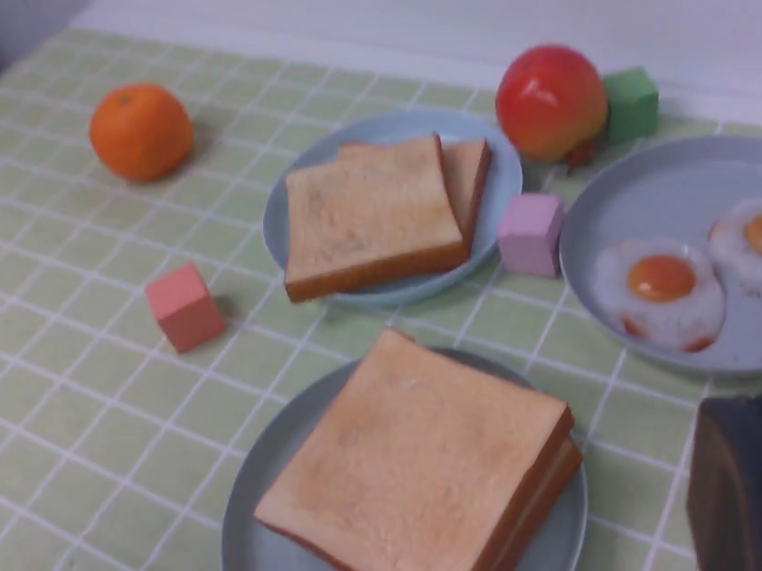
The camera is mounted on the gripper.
To drag the plate at (663, 192) away from the centre of the photo, which way should it be pulled, left or right? Format: JSON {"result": "right"}
If this image were mirrored top-to-bottom, would the egg at (658, 289) then be to the right or left of the toast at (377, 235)? Format: JSON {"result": "right"}
Is the right half of the image free of the egg at (658, 289)? Format: JSON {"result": "no"}
Should the robot plan a narrower path for the plate at (663, 192) than for the egg at (658, 289)? Format: JSON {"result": "no"}
